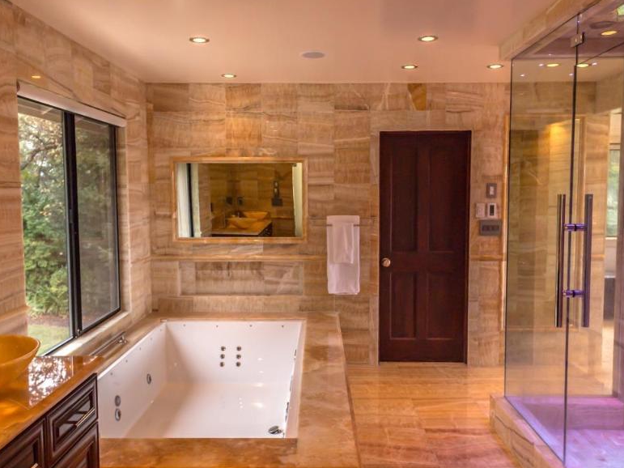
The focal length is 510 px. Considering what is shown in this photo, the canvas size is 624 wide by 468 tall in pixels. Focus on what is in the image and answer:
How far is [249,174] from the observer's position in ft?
14.6

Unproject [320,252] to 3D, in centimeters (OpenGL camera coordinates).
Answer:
(8, -16, -449)

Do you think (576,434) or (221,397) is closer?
(576,434)

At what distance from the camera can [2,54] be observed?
7.69 ft

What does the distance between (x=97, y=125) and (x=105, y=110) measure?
201 millimetres

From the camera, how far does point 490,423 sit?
11.3 feet

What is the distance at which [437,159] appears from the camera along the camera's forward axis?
448 cm

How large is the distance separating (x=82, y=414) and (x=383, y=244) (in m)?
3.16

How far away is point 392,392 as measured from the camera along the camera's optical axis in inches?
156

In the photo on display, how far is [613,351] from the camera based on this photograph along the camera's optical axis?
10.3 ft

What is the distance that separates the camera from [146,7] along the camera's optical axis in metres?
2.52

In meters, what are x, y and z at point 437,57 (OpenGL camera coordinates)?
(0.87, 1.23, -3.56)

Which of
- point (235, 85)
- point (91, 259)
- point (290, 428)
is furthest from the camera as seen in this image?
point (235, 85)

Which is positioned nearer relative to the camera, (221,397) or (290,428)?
(290,428)

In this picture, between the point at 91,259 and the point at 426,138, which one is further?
the point at 426,138

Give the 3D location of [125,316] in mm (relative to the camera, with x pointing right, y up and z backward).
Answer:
(-1422, -623, -3898)

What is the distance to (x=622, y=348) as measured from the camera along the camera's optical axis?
310 centimetres

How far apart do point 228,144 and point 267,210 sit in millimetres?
664

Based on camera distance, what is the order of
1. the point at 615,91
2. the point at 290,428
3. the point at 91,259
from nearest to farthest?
the point at 290,428
the point at 615,91
the point at 91,259

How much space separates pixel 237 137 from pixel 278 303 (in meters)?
1.49

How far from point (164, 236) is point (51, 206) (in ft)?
4.63

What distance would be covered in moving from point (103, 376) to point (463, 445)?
2205 mm

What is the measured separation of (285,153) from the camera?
4417mm
